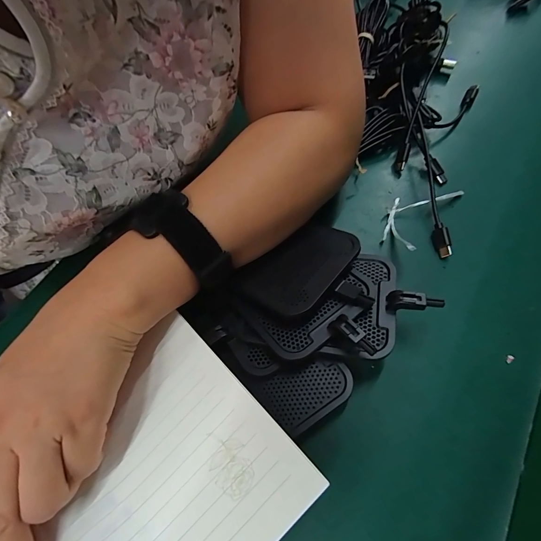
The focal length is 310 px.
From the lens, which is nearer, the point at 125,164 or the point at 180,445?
the point at 180,445

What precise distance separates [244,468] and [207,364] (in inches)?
2.42

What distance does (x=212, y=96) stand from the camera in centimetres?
20.7

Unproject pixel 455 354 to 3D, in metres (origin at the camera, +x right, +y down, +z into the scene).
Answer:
(0.126, 0.058, 0.214)

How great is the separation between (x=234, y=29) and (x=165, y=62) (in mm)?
42

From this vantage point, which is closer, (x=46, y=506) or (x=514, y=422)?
(x=46, y=506)

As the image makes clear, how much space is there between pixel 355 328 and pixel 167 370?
0.119m

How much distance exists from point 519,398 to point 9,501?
27.7cm

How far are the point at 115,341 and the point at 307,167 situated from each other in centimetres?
15.6

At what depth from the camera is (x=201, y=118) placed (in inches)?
8.45

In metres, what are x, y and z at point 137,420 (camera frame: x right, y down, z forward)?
(-0.082, 0.093, 0.185)

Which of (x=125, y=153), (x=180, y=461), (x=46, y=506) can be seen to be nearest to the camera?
(x=46, y=506)

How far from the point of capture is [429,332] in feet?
0.729

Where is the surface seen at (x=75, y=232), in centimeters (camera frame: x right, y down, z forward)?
(-12.6, -2.4, 20.3)

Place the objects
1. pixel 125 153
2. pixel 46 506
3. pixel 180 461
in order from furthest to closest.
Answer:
pixel 125 153 > pixel 180 461 > pixel 46 506

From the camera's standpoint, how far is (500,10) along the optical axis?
16.67 inches

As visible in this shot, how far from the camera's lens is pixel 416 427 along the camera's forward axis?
0.618ft

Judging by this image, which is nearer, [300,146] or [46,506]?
[46,506]

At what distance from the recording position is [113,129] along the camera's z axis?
0.195 m

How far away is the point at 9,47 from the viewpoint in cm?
13.4

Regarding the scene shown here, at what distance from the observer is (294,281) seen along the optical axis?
0.208 meters

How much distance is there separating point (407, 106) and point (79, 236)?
0.956 feet

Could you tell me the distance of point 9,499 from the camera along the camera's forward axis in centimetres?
13.1
